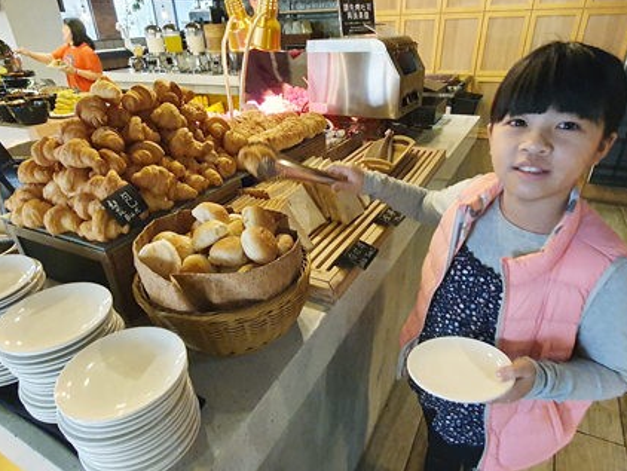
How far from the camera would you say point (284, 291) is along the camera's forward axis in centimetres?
95

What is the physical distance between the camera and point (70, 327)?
33.0 inches

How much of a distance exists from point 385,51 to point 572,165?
62.1 inches

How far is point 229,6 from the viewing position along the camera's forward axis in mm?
2248

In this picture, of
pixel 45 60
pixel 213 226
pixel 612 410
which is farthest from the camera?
pixel 45 60

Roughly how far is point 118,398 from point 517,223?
93 centimetres

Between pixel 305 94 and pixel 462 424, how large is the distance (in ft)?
7.09

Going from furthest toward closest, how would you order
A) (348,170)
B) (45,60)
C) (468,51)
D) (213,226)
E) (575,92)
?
(468,51), (45,60), (348,170), (213,226), (575,92)

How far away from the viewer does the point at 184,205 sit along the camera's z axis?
52.5 inches

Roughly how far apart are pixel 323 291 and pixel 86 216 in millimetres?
675

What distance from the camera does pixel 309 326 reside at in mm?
1112

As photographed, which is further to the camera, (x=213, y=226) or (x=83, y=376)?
(x=213, y=226)

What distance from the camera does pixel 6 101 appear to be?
2.89 metres

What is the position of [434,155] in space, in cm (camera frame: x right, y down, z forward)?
(62, -40, 222)

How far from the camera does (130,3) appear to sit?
42.6ft

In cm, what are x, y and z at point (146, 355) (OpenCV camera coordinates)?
(-31, 22, 77)

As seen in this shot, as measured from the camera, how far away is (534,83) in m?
0.87

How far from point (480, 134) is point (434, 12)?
1523 mm

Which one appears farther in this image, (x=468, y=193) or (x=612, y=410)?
(x=612, y=410)

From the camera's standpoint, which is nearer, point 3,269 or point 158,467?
point 158,467

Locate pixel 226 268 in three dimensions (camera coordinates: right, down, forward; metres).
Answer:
(-0.19, 0.08, 0.95)

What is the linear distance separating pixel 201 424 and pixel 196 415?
45 millimetres

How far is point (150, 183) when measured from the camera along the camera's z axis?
123 cm
